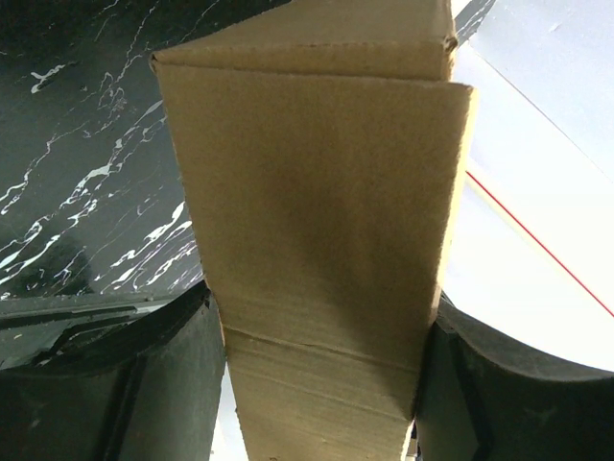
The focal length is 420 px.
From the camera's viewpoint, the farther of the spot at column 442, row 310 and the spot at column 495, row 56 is the spot at column 495, row 56.
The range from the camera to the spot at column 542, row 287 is 76.8 centimetres.
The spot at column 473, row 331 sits 9.0 centimetres from the camera.
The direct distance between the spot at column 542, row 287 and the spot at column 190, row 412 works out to 82.3 centimetres.
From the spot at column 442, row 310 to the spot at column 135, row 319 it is 48.5 centimetres.
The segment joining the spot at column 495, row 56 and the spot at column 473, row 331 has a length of 85.9 centimetres.
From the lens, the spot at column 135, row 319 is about 51.5 centimetres away.
